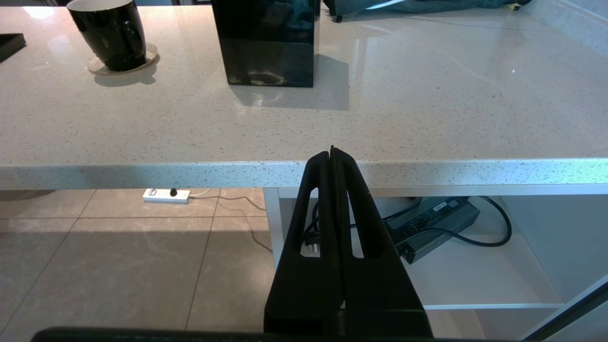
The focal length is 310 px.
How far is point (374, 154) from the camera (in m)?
0.336
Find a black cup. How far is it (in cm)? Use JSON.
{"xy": [106, 18], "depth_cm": 43.4}
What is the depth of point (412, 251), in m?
0.631
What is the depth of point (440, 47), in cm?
53.7
